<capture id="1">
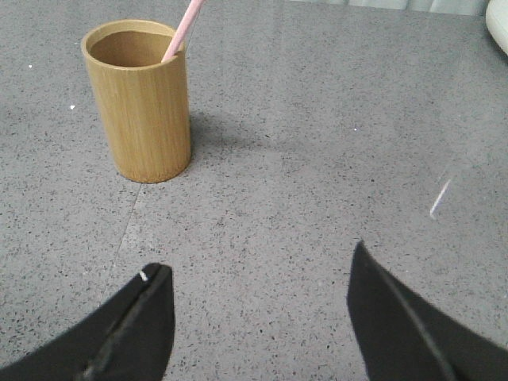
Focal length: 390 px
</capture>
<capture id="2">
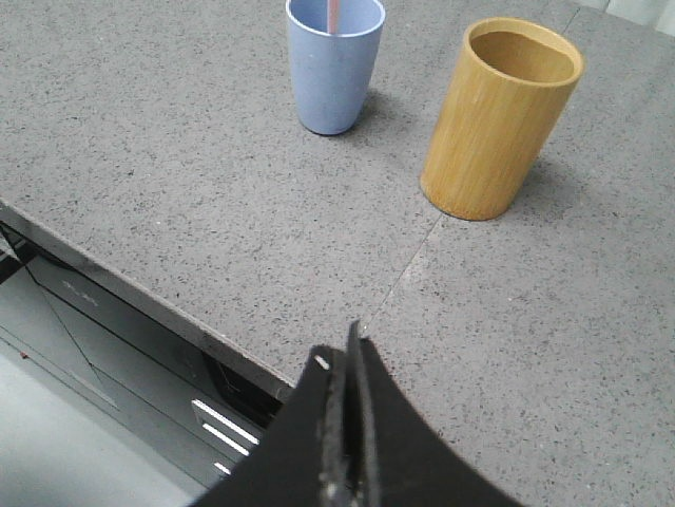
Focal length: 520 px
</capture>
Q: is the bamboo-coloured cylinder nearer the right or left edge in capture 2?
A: right
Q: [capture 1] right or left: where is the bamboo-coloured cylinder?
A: left
